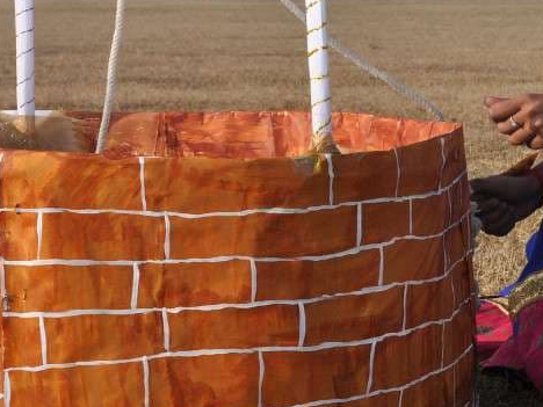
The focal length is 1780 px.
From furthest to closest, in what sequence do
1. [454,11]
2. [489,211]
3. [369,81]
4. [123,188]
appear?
[454,11]
[369,81]
[489,211]
[123,188]

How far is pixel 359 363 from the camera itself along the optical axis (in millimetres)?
2548

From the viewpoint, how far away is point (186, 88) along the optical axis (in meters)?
10.7

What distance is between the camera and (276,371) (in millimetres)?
2487

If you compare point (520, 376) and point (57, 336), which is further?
point (520, 376)

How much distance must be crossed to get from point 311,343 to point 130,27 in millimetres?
17301

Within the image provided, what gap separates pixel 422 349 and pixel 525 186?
54 centimetres

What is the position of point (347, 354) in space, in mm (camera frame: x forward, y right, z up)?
(2533, 108, -213)

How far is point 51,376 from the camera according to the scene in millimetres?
2483

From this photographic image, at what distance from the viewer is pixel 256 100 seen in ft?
32.7

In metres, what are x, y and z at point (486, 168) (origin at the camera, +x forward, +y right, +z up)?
(6.56, 0.79, 0.13)

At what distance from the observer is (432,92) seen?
1071cm

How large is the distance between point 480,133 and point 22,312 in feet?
18.0

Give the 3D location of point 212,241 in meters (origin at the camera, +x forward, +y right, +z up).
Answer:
(2.42, -0.08, -0.05)

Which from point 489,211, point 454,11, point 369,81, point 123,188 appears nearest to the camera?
point 123,188

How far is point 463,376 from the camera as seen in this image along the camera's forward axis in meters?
2.80

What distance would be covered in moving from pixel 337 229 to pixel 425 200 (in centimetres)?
18

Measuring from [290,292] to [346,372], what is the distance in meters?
0.16

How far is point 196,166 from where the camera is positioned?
2412 millimetres

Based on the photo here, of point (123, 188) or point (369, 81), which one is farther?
point (369, 81)

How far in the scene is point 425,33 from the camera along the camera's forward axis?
19302mm

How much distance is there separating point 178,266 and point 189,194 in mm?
102
